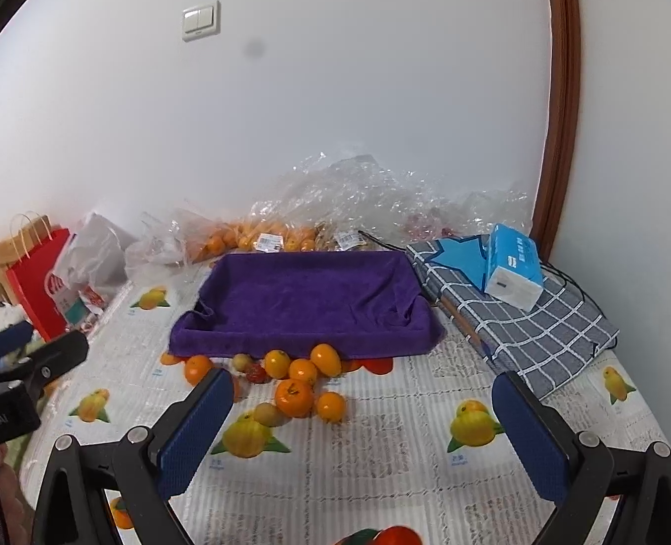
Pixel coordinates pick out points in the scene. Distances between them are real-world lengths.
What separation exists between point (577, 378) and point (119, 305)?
2.536 feet

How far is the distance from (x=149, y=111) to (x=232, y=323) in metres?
0.55

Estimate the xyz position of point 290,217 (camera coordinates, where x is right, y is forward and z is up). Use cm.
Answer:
(-9.4, 62.7, 11.4)

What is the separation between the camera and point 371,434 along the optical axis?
0.937 feet

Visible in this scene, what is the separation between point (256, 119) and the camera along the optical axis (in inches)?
22.73

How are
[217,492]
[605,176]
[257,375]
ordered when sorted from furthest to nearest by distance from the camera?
[605,176] → [257,375] → [217,492]

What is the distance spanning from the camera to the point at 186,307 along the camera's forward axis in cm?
47.4

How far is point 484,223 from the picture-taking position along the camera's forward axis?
60.3cm

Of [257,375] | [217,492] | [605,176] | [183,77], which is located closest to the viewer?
[217,492]

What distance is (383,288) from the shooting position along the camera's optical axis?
48.6cm

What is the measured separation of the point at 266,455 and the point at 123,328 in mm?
350

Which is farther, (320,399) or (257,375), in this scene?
(257,375)

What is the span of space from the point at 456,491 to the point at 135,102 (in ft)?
2.98

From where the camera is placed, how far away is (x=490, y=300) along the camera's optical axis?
418 mm

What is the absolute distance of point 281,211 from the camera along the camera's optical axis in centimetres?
63.5

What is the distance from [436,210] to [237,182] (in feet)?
1.45

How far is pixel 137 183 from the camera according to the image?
2.100 ft

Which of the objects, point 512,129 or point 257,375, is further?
point 512,129

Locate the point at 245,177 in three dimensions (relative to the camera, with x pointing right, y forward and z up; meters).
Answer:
(-0.203, 0.642, 0.211)

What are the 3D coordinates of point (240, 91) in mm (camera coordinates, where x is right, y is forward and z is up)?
(-207, 543, 381)

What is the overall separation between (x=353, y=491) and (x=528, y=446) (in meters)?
0.22

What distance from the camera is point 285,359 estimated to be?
0.35 metres

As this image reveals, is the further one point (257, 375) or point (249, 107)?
point (249, 107)
